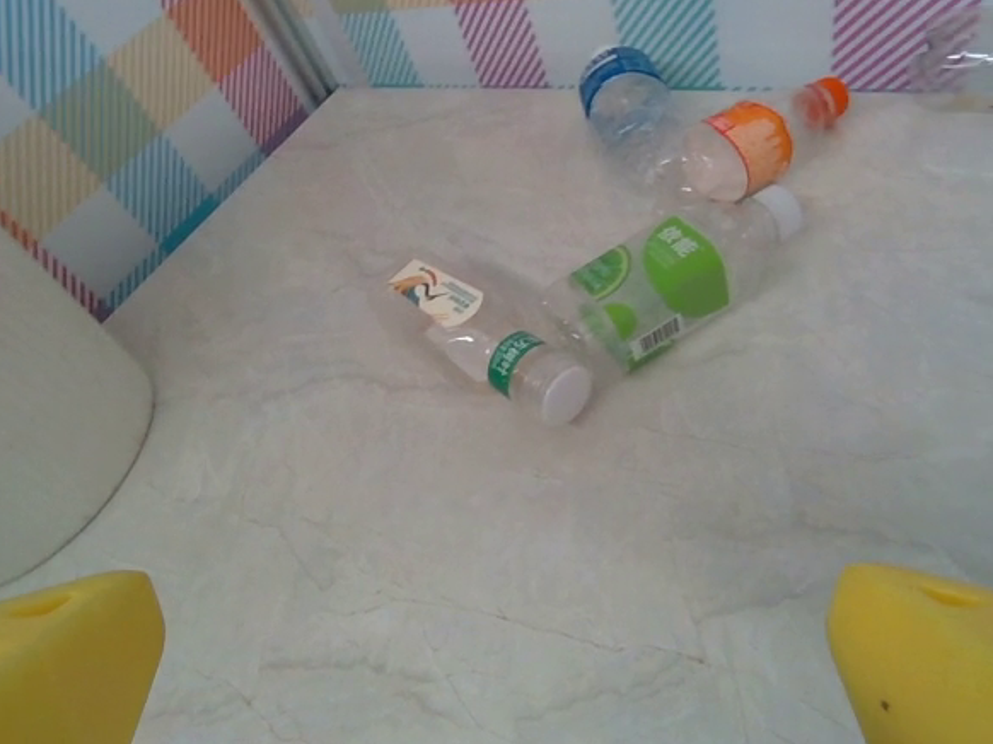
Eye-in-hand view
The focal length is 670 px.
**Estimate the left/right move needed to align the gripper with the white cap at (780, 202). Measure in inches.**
right: 6.8

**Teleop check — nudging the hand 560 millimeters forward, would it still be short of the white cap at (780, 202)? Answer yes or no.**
no

